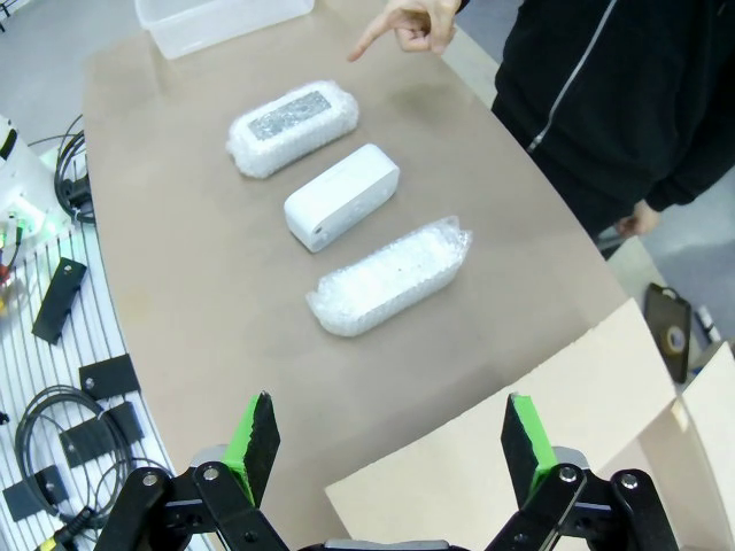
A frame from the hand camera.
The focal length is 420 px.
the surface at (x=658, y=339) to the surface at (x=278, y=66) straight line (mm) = 1691
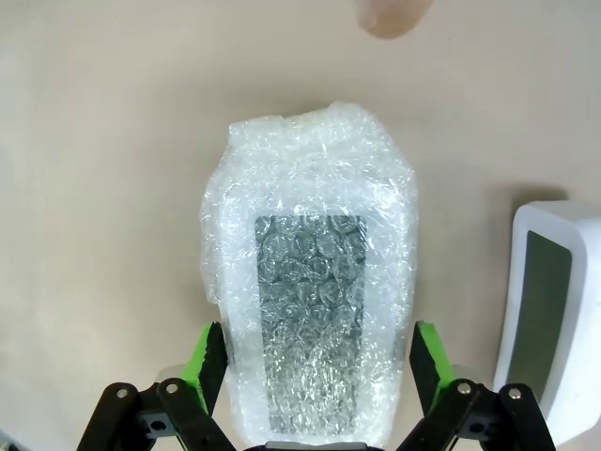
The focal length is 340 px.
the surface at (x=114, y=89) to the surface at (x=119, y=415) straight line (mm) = 166
